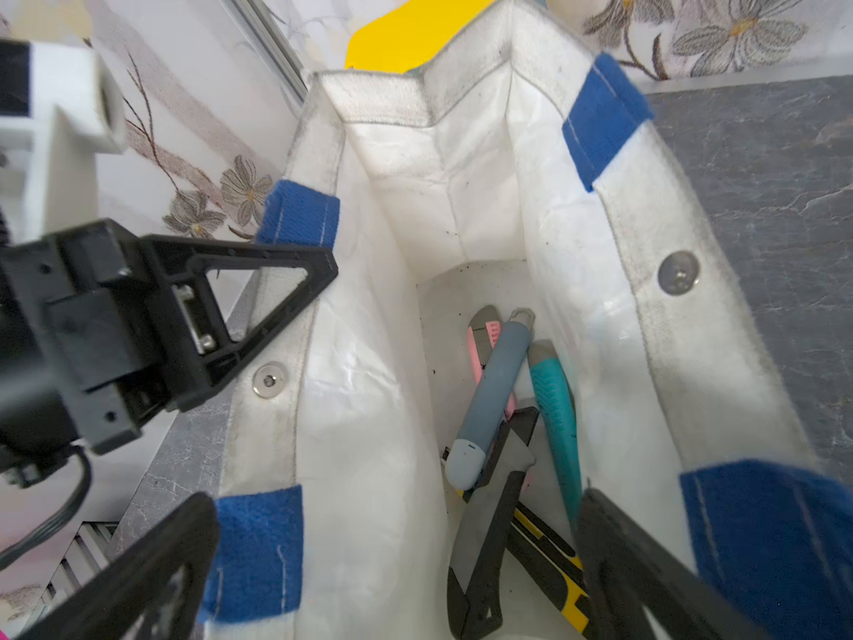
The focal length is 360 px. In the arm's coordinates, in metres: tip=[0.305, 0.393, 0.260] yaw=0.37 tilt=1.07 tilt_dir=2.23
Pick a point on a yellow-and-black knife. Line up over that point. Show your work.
Yellow-and-black knife: pixel (546, 560)
Spot straight below the gripper: (530, 533)
Gap right in the image ≈ 0.008 m
Gap up in the image ≈ -0.015 m
Image right, in the arm's axes = (cos(yaw), sin(yaw)) = (cos(0.37), sin(0.37)) = (0.932, 0.362)
Image up, in the arm's axes = (-sin(yaw), cos(yaw)) = (-0.362, 0.932)
Move = gap right * image right + gap up * image up = 0.008 * (0.932, 0.362) + (-0.015) * (-0.362, 0.932) = (0.013, -0.011) m
New position = tip + move = (0.305, 0.393) + (0.013, -0.011) = (0.318, 0.382) m
Length of the move = sqrt(0.013^2 + (-0.011)^2) = 0.017 m
Lined up before moving (within 0.02 m)? 0.017 < 0.02, so yes
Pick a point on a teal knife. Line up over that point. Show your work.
Teal knife: pixel (557, 421)
Spot straight below the gripper: (530, 533)
Gap right in the image ≈ 0.034 m
Gap up in the image ≈ 0.071 m
Image right, in the arm's axes = (cos(yaw), sin(yaw)) = (cos(0.37), sin(0.37)) = (0.932, 0.362)
Image up, in the arm's axes = (-sin(yaw), cos(yaw)) = (-0.362, 0.932)
Move = gap right * image right + gap up * image up = 0.034 * (0.932, 0.362) + 0.071 * (-0.362, 0.932) = (0.006, 0.078) m
New position = tip + move = (0.305, 0.393) + (0.006, 0.078) = (0.311, 0.471) m
Length of the move = sqrt(0.006^2 + 0.078^2) = 0.078 m
Lined up before moving (within 0.02 m)? 0.078 >= 0.02, so no
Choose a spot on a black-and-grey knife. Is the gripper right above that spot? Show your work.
Black-and-grey knife: pixel (485, 533)
Spot straight below the gripper: (530, 533)
Gap right in the image ≈ -0.023 m
Gap up in the image ≈ -0.001 m
Image right, in the arm's axes = (cos(yaw), sin(yaw)) = (cos(0.37), sin(0.37)) = (0.932, 0.362)
Image up, in the arm's axes = (-sin(yaw), cos(yaw)) = (-0.362, 0.932)
Move = gap right * image right + gap up * image up = -0.023 * (0.932, 0.362) + (-0.001) * (-0.362, 0.932) = (-0.021, -0.009) m
New position = tip + move = (0.305, 0.393) + (-0.021, -0.009) = (0.284, 0.384) m
Length of the move = sqrt((-0.021)^2 + (-0.009)^2) = 0.023 m
Lined up (within 0.02 m)? 0.023 >= 0.02, so no
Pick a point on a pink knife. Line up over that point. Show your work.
Pink knife: pixel (481, 344)
Spot straight below the gripper: (530, 533)
Gap right in the image ≈ -0.020 m
Gap up in the image ≈ 0.150 m
Image right, in the arm's axes = (cos(yaw), sin(yaw)) = (cos(0.37), sin(0.37)) = (0.932, 0.362)
Image up, in the arm's axes = (-sin(yaw), cos(yaw)) = (-0.362, 0.932)
Move = gap right * image right + gap up * image up = -0.020 * (0.932, 0.362) + 0.150 * (-0.362, 0.932) = (-0.073, 0.133) m
New position = tip + move = (0.305, 0.393) + (-0.073, 0.133) = (0.232, 0.526) m
Length of the move = sqrt((-0.073)^2 + 0.133^2) = 0.152 m
Lined up before moving (within 0.02 m)? 0.152 >= 0.02, so no
